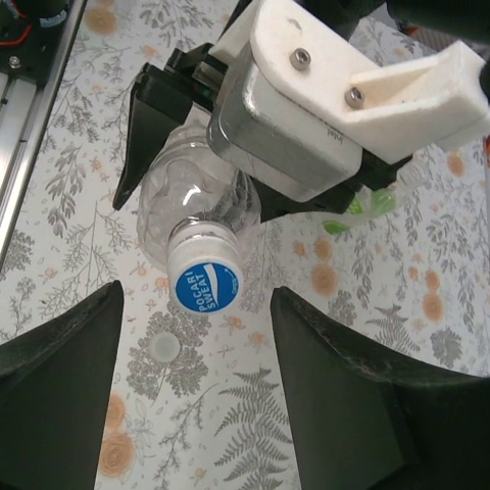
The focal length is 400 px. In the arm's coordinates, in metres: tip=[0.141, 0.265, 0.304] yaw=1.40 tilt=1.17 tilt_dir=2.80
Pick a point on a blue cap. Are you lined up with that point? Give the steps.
Blue cap: at (208, 285)
Spot straight below the gripper: (192, 296)
Gap right in the image: about 0.005 m
Gap up in the image: about 0.005 m
Image right, in the arm's axes = (cos(yaw), sin(yaw)) = (cos(1.40), sin(1.40)) = (0.170, 0.985)
Image up, in the arm's axes = (-sin(yaw), cos(yaw)) = (-0.985, 0.170)
Move = gap right * image right + gap up * image up = 0.005 * (0.170, 0.985) + 0.005 * (-0.985, 0.170) = (-0.004, 0.006) m
New position = tip + move = (0.141, 0.265) + (-0.004, 0.006) = (0.137, 0.271) m
Distance to move = sqrt((-0.004)^2 + 0.006^2) = 0.007 m
Lined up (within 0.02 m)? 0.007 < 0.02, so yes
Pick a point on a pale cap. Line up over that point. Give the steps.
Pale cap: at (165, 348)
Spot straight below the gripper: (192, 296)
Gap right in the image: about 0.079 m (as if seen from straight overhead; perspective puts the point's pixel left of the landing spot)
Gap up in the image: about -0.016 m
Image right, in the arm's axes = (cos(yaw), sin(yaw)) = (cos(1.40), sin(1.40)) = (0.170, 0.985)
Image up, in the arm's axes = (-sin(yaw), cos(yaw)) = (-0.985, 0.170)
Move = gap right * image right + gap up * image up = 0.079 * (0.170, 0.985) + (-0.016) * (-0.985, 0.170) = (0.029, 0.075) m
New position = tip + move = (0.141, 0.265) + (0.029, 0.075) = (0.170, 0.340) m
Distance to move = sqrt(0.029^2 + 0.075^2) = 0.080 m
Already lined up (within 0.02 m)? 0.080 >= 0.02, so no
